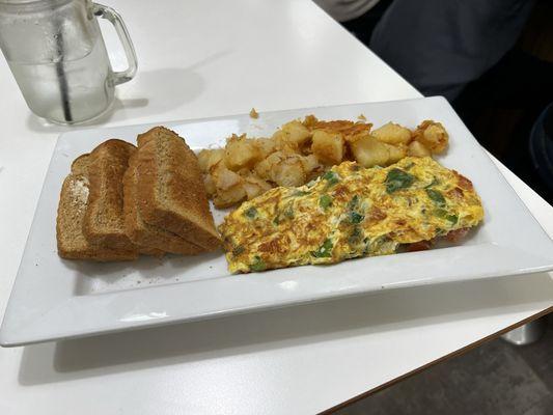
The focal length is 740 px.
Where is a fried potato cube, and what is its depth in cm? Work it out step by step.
Position in the image: (376, 151)
Opposite edges: (350, 147), (404, 156)
Span in the image = √((404 - 350)² + (156 - 147)²) = 55 px
Actual span ≈ 4.2 cm
Depth = focal length × actual span / span in the image = 740 × 4.2 / 55 = 56.5 cm
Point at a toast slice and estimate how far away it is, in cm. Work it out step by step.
Position in the image: (173, 189)
Opposite edges: (148, 131), (205, 250)
Span in the image = √((205 - 148)² + (250 - 131)²) = 132 px
Actual span ≈ 9.3 cm
Depth = focal length × actual span / span in the image = 740 × 9.3 / 132 = 52.1 cm
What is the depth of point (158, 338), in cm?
49.4
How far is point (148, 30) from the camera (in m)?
0.819
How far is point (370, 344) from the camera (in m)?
0.488
